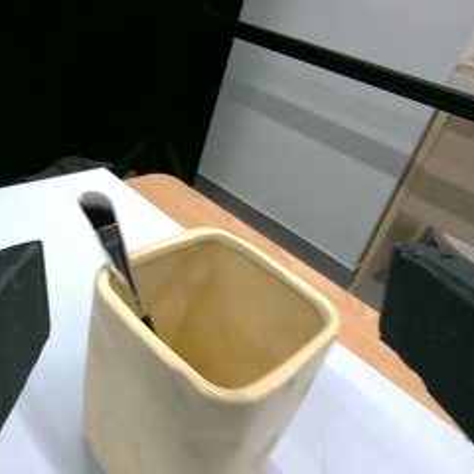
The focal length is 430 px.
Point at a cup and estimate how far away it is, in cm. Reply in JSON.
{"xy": [196, 388], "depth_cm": 13.5}
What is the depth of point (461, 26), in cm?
101.9
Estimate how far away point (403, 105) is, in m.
1.17
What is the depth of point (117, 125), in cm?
156.4
